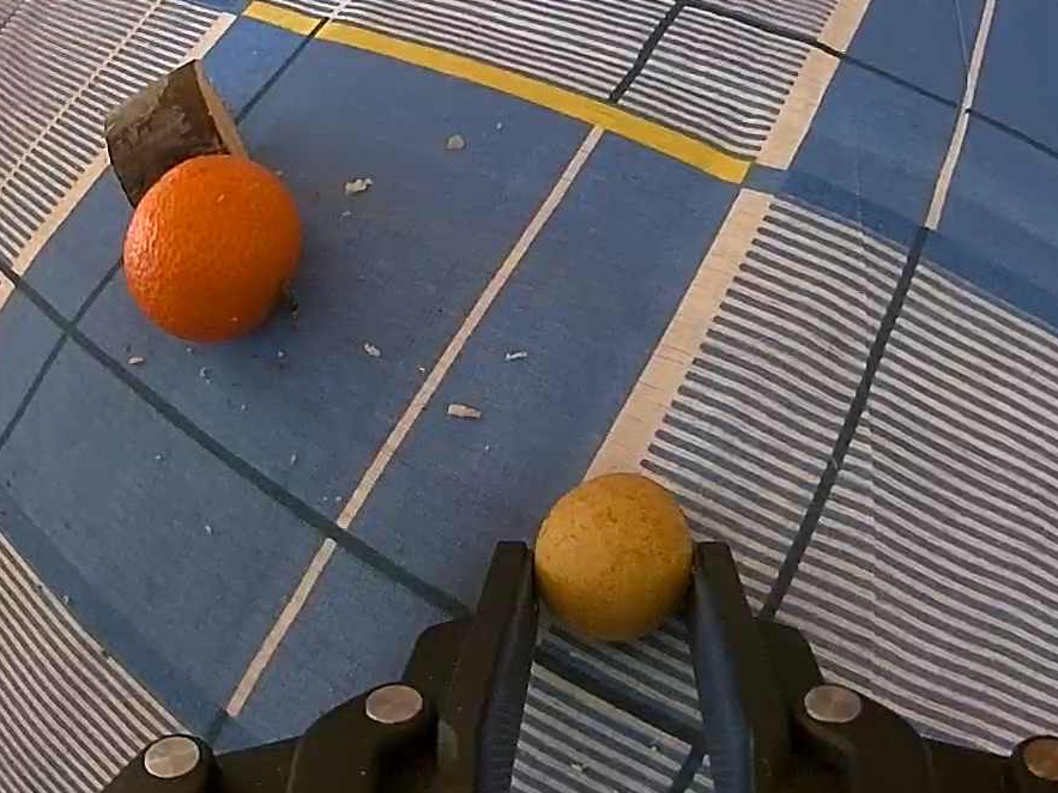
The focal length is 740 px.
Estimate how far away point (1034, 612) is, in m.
0.119
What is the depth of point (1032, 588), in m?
0.121
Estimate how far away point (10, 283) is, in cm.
15.6
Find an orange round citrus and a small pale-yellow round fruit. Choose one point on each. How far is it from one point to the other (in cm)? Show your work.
Orange round citrus: at (216, 230), depth: about 12.3 cm
Small pale-yellow round fruit: at (615, 544), depth: about 11.0 cm
Gap across the image: about 9.2 cm
Depth gap = 12.3 - 11.0 = 1.3 cm
Total distance = sqrt(gap across the image^2 + depth gap^2) = sqrt(9.2^2 + 1.3^2) = 9.3 cm
